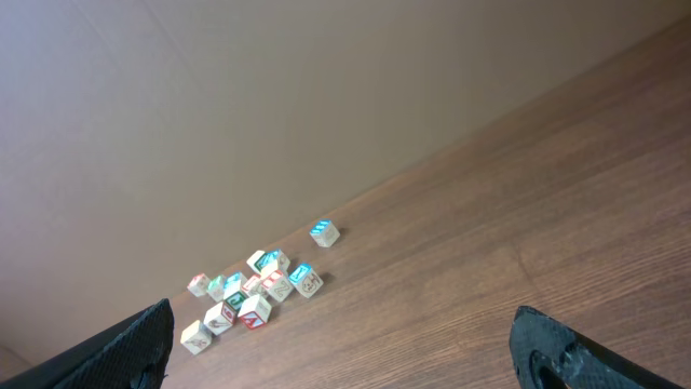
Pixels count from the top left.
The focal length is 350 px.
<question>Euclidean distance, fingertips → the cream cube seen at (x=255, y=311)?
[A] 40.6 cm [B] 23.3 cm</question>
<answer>[A]</answer>
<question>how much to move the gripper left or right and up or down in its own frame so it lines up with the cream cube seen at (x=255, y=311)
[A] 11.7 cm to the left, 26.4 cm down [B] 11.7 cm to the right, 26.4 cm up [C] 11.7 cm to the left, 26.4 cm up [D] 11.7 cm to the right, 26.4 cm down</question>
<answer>[A]</answer>
